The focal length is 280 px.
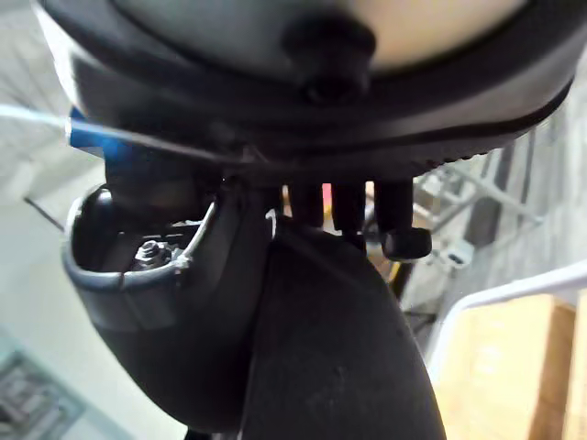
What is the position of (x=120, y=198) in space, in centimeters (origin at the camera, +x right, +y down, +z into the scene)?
(-4.1, -0.6, 6.3)

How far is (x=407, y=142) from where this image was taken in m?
0.071

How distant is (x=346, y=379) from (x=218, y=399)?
30 mm

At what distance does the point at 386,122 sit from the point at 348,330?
0.048 meters

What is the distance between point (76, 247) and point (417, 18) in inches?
3.19

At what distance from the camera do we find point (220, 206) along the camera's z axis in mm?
61

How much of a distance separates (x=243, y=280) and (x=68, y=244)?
0.125ft

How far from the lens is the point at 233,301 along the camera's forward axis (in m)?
0.061

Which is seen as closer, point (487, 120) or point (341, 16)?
point (341, 16)

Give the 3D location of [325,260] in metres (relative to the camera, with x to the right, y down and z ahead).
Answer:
(0.007, 0.010, 0.073)

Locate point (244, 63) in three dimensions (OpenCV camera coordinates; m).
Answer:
(-0.010, -0.030, 0.052)

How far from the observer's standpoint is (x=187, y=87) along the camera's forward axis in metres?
0.053

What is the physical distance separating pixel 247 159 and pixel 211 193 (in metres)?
0.012

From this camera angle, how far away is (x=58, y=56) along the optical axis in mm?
53

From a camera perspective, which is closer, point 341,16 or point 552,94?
point 341,16

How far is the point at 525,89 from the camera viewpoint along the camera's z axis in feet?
0.206

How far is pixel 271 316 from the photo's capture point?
63 mm

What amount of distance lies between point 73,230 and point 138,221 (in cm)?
1.3

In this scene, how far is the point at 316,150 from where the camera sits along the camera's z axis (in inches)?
2.61

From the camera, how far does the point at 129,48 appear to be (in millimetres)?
49
